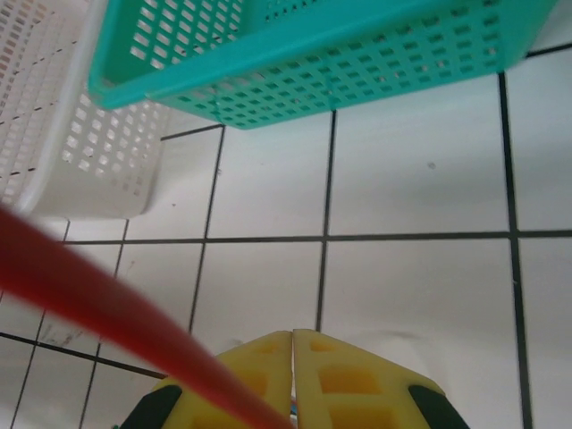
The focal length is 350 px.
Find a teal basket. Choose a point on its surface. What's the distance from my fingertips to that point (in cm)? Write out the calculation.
Where the fingertips would meet: at (293, 348), depth ≈ 9.3 cm
Teal basket: at (237, 63), depth ≈ 14.6 cm
Ahead = object depth − fingertip depth = 14.6 − 9.3 = 5.3 cm
Right of the fingertips ≈ -2.2 cm
Down from the fingertips ≈ -9.9 cm
Straight-line distance = √(ahead² + right² + down²) = √(5.3² + (-2.2)² + (-9.9)²) = 11.4 cm
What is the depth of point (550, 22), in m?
0.19
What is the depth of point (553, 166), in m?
0.17
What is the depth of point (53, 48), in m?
0.54
